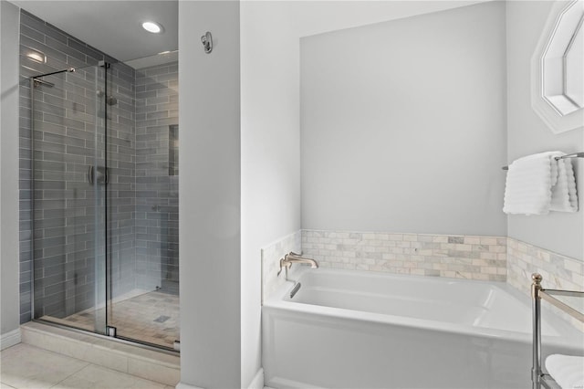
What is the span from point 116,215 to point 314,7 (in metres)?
2.21

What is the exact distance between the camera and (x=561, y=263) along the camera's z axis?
1.44 meters

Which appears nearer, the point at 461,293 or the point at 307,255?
the point at 461,293

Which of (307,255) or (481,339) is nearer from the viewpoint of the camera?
(481,339)

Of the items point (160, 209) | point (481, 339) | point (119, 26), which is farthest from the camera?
point (119, 26)

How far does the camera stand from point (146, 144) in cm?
206

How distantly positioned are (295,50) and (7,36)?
2.21 meters

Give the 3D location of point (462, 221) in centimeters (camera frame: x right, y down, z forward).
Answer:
(129, 20, 215)

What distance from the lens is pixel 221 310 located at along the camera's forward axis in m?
1.48

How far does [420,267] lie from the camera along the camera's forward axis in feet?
7.31

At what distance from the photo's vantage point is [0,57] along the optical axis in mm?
2094

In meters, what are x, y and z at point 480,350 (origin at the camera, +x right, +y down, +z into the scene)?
(0.89, 0.73, 1.34)

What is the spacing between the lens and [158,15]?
2279mm

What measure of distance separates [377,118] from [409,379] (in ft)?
5.92

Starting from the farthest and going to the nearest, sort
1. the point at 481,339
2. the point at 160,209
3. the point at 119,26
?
the point at 119,26 → the point at 160,209 → the point at 481,339

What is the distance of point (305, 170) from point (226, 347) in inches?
60.7

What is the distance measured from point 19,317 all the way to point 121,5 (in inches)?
98.5

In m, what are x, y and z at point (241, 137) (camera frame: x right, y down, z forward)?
(-0.26, -0.29, 1.46)

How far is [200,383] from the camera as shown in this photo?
153cm

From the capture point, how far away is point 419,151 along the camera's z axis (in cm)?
223

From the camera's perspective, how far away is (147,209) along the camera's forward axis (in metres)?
2.08

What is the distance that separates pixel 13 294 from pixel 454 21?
3938 mm
